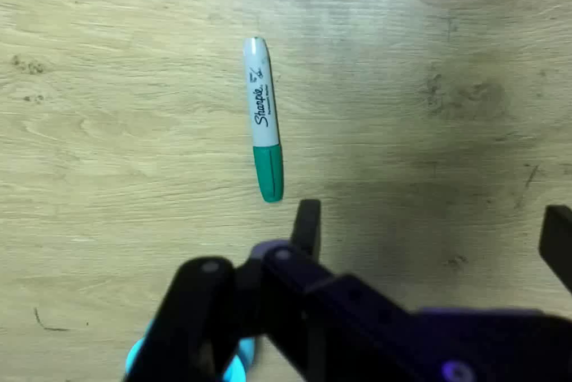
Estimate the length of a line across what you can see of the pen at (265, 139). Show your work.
Real size ≈ 13.9 cm
Edge pixels: (252, 37), (273, 201)
Size in pixels = √((273 − 252)² + (201 − 37)²) = 165 px
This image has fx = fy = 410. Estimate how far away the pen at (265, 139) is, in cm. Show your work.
Depth = focal length × real size / size in pixels = 410 × 13.9 / 165 = 34.5 cm
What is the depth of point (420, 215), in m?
0.383
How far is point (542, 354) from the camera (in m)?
0.084
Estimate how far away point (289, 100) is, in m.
0.347
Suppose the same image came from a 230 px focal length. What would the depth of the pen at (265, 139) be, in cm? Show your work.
Depth = focal length × real size / size in pixels = 230 × 13.9 / 165 = 19.4 cm
